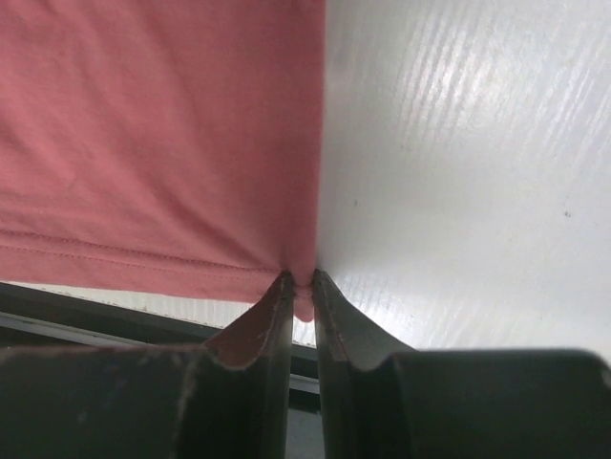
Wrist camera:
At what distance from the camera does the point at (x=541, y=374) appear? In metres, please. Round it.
Approximately 0.03 m.
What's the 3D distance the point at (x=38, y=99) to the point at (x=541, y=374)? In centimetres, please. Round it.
They're about 16 cm apart.
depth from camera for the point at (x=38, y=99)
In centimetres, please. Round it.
Roughly 13 cm.
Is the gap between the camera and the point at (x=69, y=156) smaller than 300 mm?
Yes
